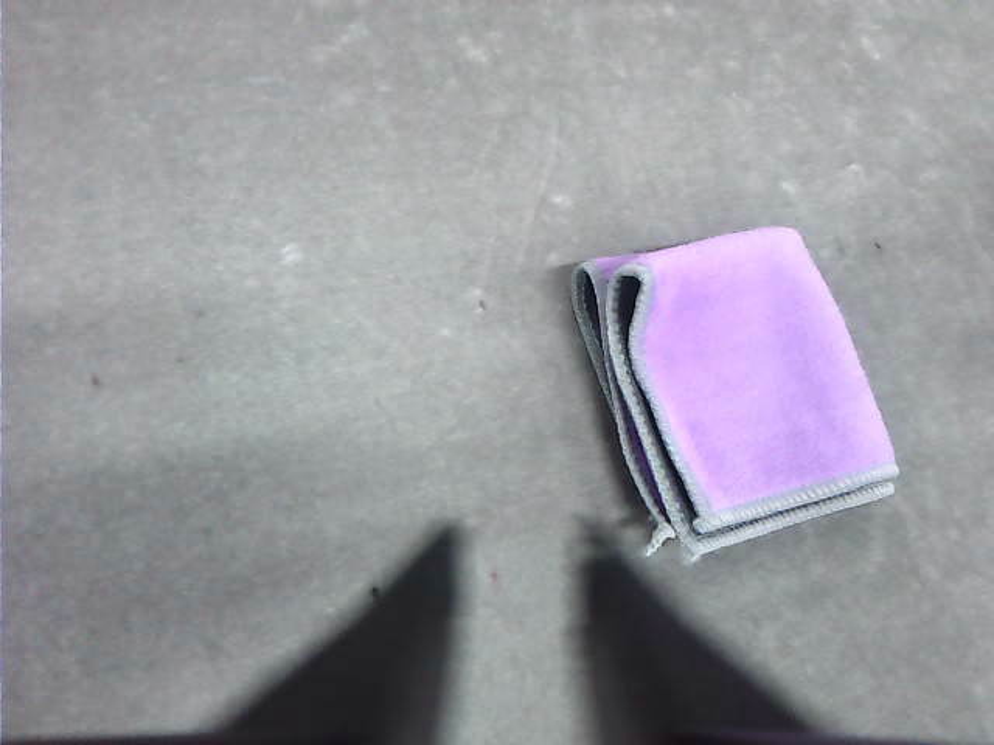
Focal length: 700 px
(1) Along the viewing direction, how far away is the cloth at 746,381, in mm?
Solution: 294 mm.
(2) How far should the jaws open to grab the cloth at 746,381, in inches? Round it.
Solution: 4 in.
